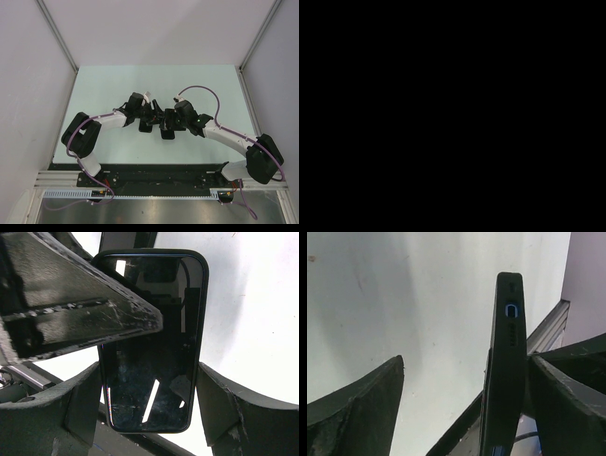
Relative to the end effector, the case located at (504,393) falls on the right.
